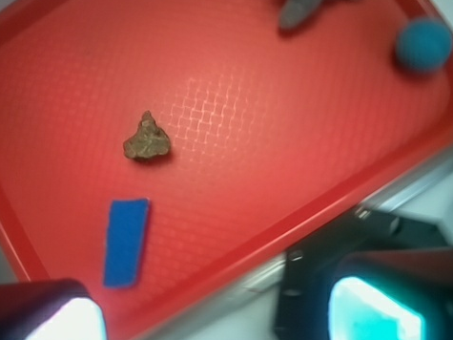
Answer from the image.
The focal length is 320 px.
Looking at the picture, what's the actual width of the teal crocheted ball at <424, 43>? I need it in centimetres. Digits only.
4.3
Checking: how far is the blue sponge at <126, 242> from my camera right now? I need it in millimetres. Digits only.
252
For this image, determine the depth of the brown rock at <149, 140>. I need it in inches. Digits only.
9.3
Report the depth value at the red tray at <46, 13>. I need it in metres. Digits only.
0.276
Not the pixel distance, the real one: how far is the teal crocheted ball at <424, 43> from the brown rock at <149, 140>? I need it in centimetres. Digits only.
22.6
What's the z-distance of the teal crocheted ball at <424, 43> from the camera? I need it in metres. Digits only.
0.232
